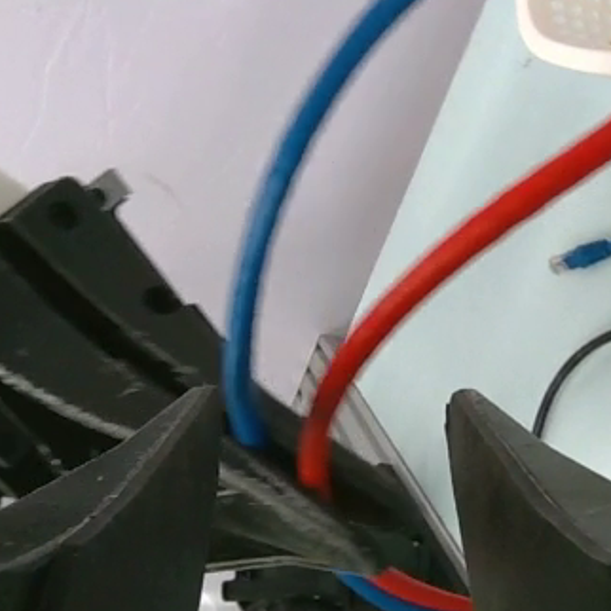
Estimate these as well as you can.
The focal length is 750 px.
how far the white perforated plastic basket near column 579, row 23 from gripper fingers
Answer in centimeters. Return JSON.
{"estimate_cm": 38.5}

